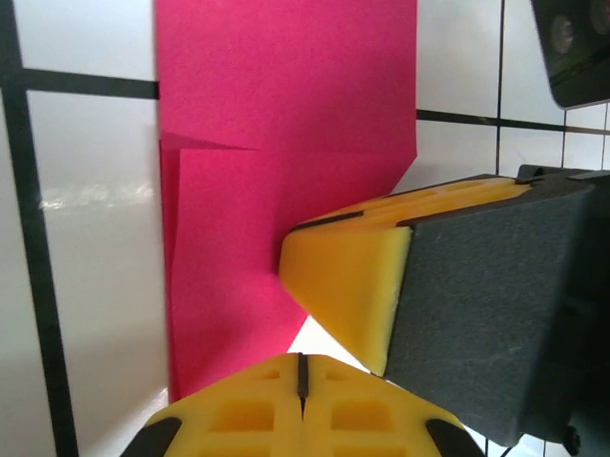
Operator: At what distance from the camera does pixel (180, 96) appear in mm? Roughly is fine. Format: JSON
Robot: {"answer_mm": 90}
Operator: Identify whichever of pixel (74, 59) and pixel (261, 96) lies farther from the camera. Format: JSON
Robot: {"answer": "pixel (261, 96)"}
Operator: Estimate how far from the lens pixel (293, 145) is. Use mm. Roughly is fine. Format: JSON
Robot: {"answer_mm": 113}
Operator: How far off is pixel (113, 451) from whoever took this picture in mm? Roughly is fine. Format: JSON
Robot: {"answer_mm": 88}
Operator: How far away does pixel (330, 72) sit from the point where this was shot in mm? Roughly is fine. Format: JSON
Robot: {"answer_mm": 120}
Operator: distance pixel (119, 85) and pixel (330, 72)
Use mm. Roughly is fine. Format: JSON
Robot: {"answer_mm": 63}
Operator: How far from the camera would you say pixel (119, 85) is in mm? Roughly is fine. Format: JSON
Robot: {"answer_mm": 82}
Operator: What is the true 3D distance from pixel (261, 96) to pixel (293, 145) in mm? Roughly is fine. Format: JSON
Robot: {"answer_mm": 16}
